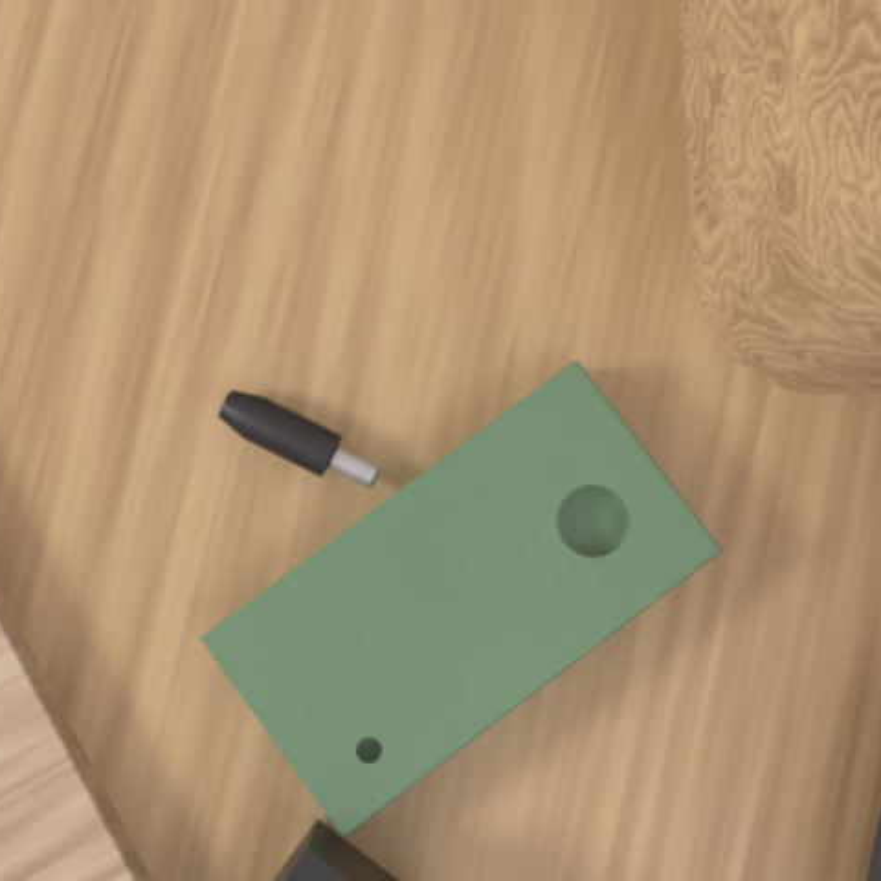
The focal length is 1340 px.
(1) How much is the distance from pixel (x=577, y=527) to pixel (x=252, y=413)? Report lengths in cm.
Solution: 7.3
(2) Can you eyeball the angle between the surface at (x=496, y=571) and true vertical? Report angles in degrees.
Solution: 90
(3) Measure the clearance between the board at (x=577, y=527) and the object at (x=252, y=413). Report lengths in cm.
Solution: 0.4
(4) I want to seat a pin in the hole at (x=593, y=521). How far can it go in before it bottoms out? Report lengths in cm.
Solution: 0.6
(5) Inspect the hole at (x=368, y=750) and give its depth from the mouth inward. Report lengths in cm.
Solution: 0.6
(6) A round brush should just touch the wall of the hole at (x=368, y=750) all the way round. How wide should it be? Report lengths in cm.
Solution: 0.5
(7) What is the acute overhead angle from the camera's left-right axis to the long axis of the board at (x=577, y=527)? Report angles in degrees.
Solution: 37
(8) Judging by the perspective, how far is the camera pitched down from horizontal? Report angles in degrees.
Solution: 84
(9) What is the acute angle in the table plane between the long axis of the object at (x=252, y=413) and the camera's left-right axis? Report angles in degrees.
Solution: 26
